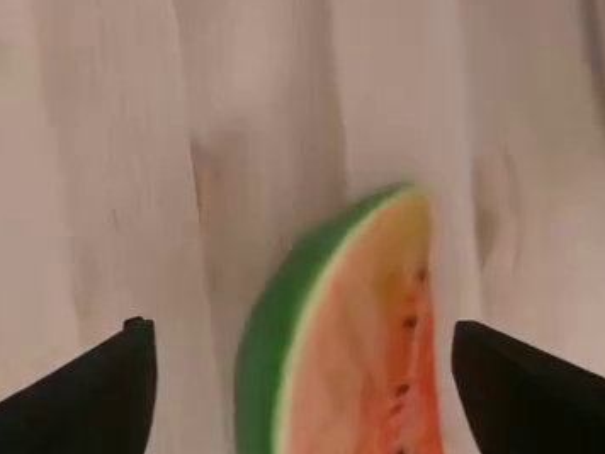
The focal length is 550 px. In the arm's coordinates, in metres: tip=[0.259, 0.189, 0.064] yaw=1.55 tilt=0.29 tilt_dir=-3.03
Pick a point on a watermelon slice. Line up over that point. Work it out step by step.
Watermelon slice: pixel (359, 388)
Going straight down, the gripper lands at: (306, 305)
Offset right in the image ≈ 0.016 m
Offset up in the image ≈ -0.025 m
Image right, in the arm's axes = (cos(yaw), sin(yaw)) = (cos(1.55), sin(1.55)) = (0.021, 1.000)
Image up, in the arm's axes = (-sin(yaw), cos(yaw)) = (-1.000, 0.021)
Move = offset right * image right + offset up * image up = 0.016 * (0.021, 1.000) + (-0.025) * (-1.000, 0.021) = (0.025, 0.015) m
New position = tip + move = (0.259, 0.189) + (0.025, 0.015) = (0.284, 0.204) m
Distance to move = sqrt(0.025^2 + 0.015^2) = 0.029 m
Lined up to begin with (within 0.02 m)? 0.029 >= 0.02, so no
